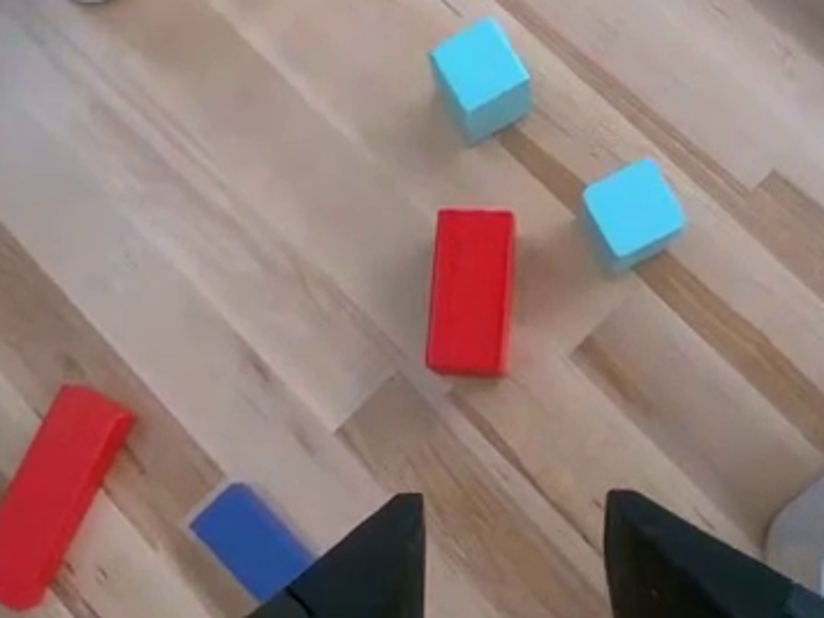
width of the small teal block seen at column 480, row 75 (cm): 3.2
